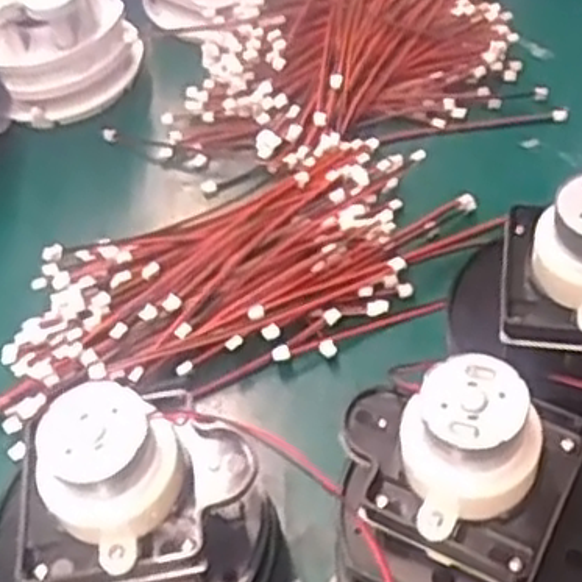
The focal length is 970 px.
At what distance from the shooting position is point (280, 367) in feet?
1.055

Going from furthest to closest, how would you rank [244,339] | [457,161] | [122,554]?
[457,161] > [244,339] > [122,554]

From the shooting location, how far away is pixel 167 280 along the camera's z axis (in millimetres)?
322

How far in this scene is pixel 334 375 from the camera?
1.051 feet

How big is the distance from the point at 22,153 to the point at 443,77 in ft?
0.569

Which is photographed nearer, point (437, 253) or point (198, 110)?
point (437, 253)

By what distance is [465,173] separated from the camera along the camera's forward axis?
36.2 centimetres

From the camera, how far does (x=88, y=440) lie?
215mm

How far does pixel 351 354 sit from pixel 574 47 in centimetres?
18.0

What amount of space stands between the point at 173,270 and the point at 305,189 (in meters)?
0.060

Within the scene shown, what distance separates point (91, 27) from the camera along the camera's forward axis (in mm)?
390

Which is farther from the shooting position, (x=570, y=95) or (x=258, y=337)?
(x=570, y=95)

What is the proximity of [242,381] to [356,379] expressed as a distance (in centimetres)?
3.7

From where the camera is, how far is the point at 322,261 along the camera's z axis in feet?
1.067

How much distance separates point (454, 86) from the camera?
0.385m

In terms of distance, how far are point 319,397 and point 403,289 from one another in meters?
0.046

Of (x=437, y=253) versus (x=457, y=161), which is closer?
(x=437, y=253)

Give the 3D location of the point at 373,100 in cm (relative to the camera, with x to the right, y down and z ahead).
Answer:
(3.3, -7.7, 38.6)

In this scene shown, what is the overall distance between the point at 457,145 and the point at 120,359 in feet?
0.503

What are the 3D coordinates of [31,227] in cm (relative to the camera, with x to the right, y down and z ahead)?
(-9.7, -2.4, 36.9)

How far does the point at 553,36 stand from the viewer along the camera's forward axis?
40.8 cm

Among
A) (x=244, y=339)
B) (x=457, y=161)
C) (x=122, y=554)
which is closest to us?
(x=122, y=554)

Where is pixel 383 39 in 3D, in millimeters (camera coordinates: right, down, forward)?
(37, -102, 386)
